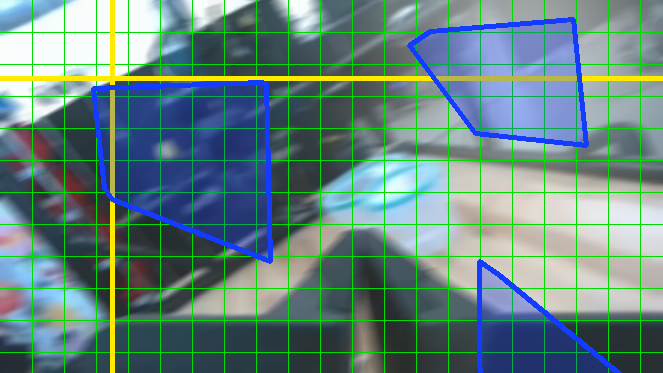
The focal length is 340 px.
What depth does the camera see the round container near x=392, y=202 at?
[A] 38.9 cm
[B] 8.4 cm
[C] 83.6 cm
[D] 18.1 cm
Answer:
[A] 38.9 cm
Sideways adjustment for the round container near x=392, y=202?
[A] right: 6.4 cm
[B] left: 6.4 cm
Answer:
[A] right: 6.4 cm
